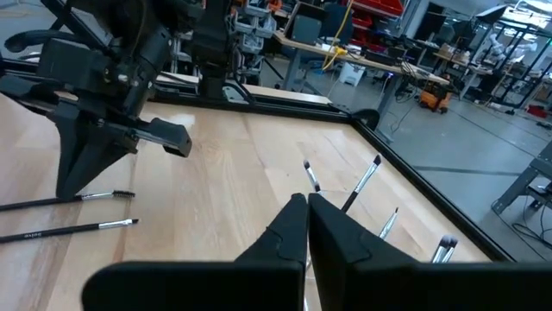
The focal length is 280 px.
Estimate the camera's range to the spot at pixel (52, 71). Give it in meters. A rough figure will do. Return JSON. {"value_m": 0.2}
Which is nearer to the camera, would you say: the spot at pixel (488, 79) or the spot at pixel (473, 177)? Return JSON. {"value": "spot at pixel (473, 177)"}
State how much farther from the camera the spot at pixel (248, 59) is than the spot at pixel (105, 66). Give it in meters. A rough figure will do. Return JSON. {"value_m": 1.9}
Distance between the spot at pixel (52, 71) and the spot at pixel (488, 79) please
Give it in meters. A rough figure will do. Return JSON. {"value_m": 6.1}
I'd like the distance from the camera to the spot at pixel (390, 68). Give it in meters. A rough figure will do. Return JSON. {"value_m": 2.5}
